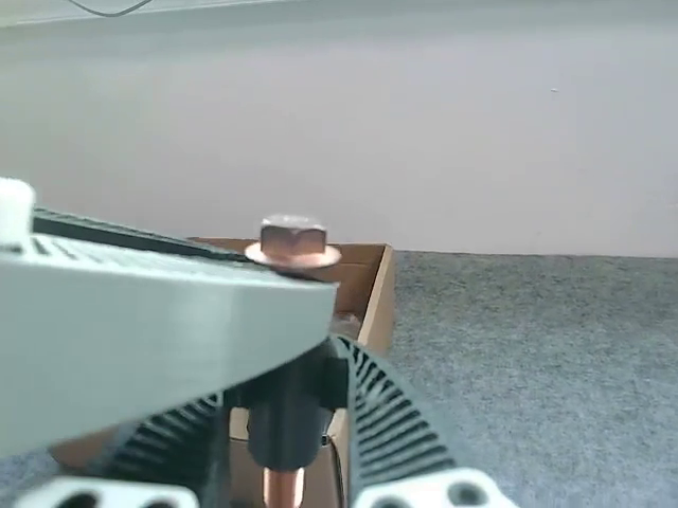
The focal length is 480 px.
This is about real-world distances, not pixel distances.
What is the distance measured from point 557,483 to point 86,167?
504mm

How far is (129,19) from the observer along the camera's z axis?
411mm

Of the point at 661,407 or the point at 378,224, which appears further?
the point at 378,224

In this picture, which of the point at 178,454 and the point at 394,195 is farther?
the point at 394,195

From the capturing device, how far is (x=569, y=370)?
1.111 ft

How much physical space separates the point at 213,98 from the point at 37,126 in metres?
0.20

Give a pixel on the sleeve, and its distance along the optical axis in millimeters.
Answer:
(284, 429), 112 millimeters

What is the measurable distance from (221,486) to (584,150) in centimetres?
41.0

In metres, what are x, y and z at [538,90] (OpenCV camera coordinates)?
(0.154, -0.132, 0.387)

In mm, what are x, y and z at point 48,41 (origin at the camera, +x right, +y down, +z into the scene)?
(-273, -194, 435)

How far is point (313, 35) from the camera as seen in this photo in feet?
1.30

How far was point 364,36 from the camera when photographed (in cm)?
38.9

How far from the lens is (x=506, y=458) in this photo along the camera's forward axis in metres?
0.28

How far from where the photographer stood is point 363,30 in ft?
1.27

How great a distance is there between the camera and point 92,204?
20.69 inches

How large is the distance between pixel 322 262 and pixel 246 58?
0.37 metres

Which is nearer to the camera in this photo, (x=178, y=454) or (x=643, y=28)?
(x=178, y=454)

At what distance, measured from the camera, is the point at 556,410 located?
31.0 cm
